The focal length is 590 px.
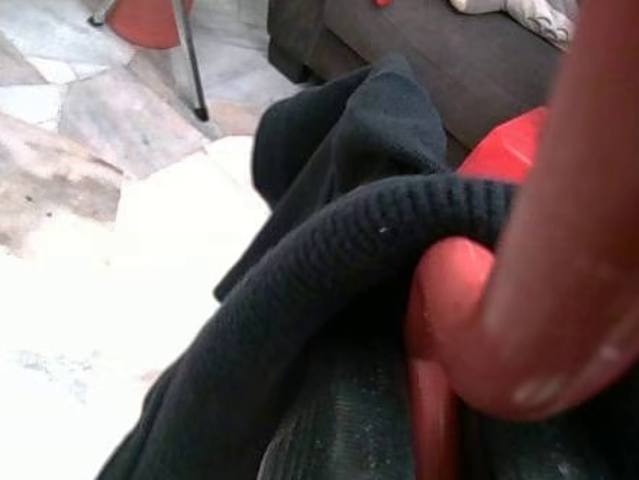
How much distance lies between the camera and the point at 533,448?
0.062 m

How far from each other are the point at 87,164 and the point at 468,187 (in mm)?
1245

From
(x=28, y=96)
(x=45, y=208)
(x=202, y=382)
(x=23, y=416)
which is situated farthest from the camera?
(x=28, y=96)

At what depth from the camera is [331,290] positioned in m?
0.072

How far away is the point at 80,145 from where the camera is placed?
124.4cm

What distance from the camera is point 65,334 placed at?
94.7 cm

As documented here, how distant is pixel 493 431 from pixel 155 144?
4.372 ft

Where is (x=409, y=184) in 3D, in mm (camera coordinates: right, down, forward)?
(11, -7, 72)

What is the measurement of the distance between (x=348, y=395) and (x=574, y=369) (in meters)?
0.026

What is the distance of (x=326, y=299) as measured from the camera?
0.073m

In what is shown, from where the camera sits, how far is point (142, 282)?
1059 millimetres

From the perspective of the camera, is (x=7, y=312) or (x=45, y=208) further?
(x=45, y=208)

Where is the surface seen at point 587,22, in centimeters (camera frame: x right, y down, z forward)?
(2.7, -2.2, 5.9)

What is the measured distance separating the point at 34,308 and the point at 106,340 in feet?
0.395

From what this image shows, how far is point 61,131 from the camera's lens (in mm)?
1255

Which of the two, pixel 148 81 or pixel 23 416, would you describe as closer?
pixel 23 416

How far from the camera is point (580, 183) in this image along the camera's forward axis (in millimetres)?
57
